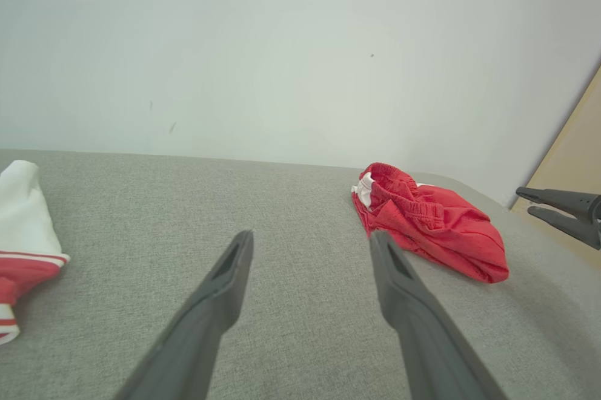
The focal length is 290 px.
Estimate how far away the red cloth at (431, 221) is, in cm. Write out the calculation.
True size ≈ 15.0 cm
Edge pixels: (371, 197), (503, 250)
Size in the image = √((503 − 371)² + (250 − 197)²) = 142 px
Distance from the camera = focal length × true size / size in the image = 290 × 15.0 / 142 = 30.6 cm
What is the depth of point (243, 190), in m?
0.344
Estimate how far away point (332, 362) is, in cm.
20.1
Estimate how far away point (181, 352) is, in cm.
6.2
